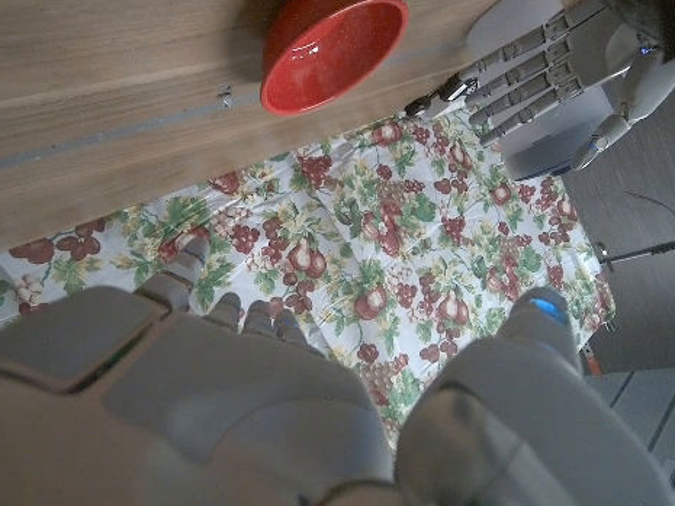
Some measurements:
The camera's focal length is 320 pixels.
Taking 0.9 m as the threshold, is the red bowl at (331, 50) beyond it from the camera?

Nope

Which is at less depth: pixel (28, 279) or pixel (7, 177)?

Pixel (7, 177) is closer to the camera.

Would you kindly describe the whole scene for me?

The view looks past pale grey robot parts toward a white cloth printed with fruit and green leaves. Beside the cloth is a wood-grain surface with a rounded, shiny item on it, and another robotic hand reaches in from the upper right. A dark grey floor is visible at the right side.

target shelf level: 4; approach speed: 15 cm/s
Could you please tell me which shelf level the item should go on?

Level 4

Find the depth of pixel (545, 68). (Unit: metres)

It's about 0.40 m away.

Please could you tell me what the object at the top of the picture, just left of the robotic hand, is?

A red bowl

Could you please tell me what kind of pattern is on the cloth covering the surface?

A fruit and leaf print

